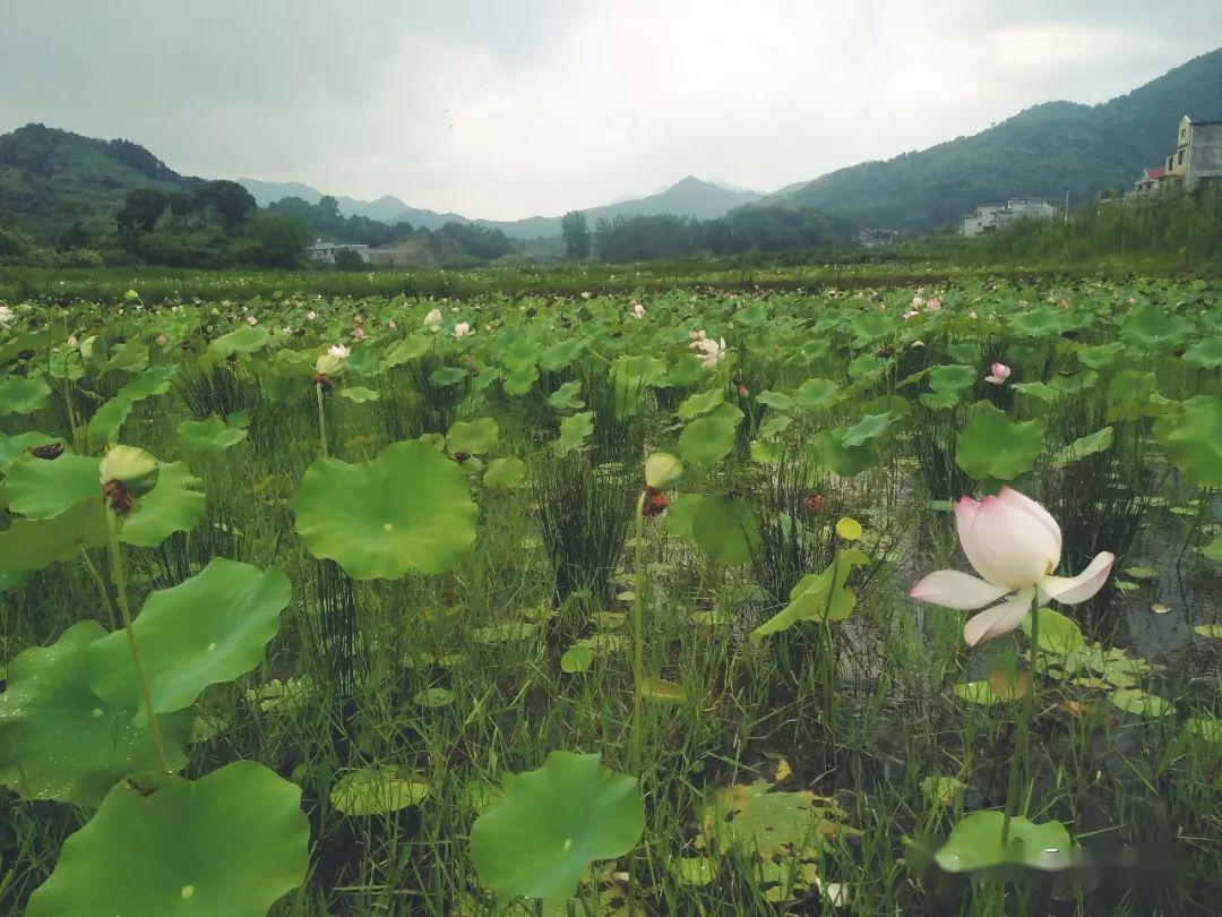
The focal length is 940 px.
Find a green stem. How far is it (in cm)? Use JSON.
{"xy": [131, 637], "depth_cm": 115.7}
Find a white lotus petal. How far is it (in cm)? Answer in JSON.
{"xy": [956, 591], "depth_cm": 105.1}
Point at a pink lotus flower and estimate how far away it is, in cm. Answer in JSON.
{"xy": [1008, 565], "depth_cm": 102.1}
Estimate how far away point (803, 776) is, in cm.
161.3
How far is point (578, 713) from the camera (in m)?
1.71
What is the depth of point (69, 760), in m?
1.36
